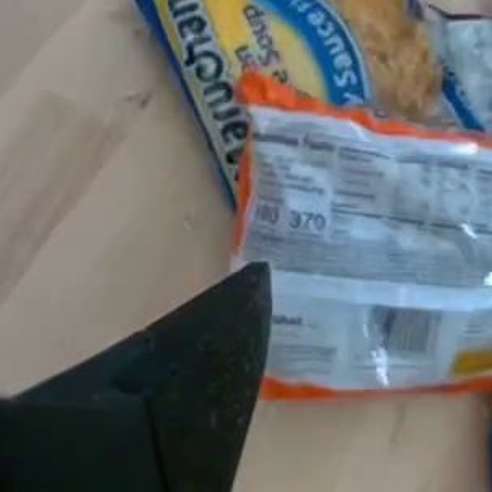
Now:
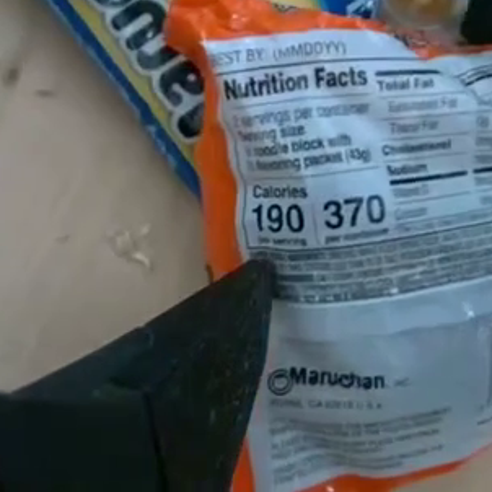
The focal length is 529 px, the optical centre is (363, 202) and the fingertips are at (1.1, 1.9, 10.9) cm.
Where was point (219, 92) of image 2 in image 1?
[251, 138]
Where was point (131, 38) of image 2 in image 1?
[211, 102]
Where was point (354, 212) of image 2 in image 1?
[306, 221]
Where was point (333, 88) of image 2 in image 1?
[312, 150]
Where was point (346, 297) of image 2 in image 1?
[289, 269]
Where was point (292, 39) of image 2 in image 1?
[297, 117]
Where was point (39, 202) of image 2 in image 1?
[140, 181]
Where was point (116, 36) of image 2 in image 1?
[203, 99]
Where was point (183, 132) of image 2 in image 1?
[227, 160]
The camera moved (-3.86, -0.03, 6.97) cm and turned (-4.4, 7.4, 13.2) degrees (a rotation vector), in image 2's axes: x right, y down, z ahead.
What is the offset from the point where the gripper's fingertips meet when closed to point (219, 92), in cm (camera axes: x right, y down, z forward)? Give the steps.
Same point in image 1: (251, 138)
Lens distortion: small
Without the rotation = (251, 138) rotated by (4.4, -7.4, -13.2) degrees = (159, 130)
Disparity in x = 159 - 219 = -60 px
Pixels from centre = 159 - 363 = -204 px
Depth = (focal length × move right - pixels from centre × move ahead) / disparity = (529 × (-3.86) - (-204) × 6.97) / (-60) = (-2041.94 - (-1421.88)) / (-60) = -620.06 / (-60) = 10.3 cm
Right of the camera = (x - centre x) × depth / focal length = (219 - 363) × 10.3 / 529 = -2.8 cm
Down from the camera = (y - centre y) × depth / focal length = (92 - 202) × 10.3 / 529 = -2.1 cm
Offset = (right, down, depth) - fingertips = (-2.8, -2.1, 10.3) - (1.1, 1.9, 10.9) = (-3.9, -4.0, -0.6) cm
If I closed now, would that point be between the fingertips? no
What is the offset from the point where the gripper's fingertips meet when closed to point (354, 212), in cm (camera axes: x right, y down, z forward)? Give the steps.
Same point in image 1: (306, 221)
Lens distortion: small
Without the rotation = (306, 221) rotated by (4.4, -7.4, -13.2) degrees = (237, 201)
Disparity in x = 237 - 354 = -117 px
Pixels from centre = 237 - 363 = -126 px
Depth = (focal length × move right - pixels from centre × move ahead) / disparity = (529 × (-3.86) - (-126) × 6.97) / (-117) = (-2041.94 - (-878.22)) / (-117) = -1163.72 / (-117) = 9.9 cm
Right of the camera = (x - centre x) × depth / focal length = (354 - 363) × 9.9 / 529 = -0.2 cm
Down from the camera = (y - centre y) × depth / focal length = (212 - 202) × 9.9 / 529 = 0.2 cm
Offset = (right, down, depth) - fingertips = (-0.2, 0.2, 9.9) - (1.1, 1.9, 10.9) = (-1.3, -1.7, -1.0) cm
If I closed now, would that point be between the fingertips? no
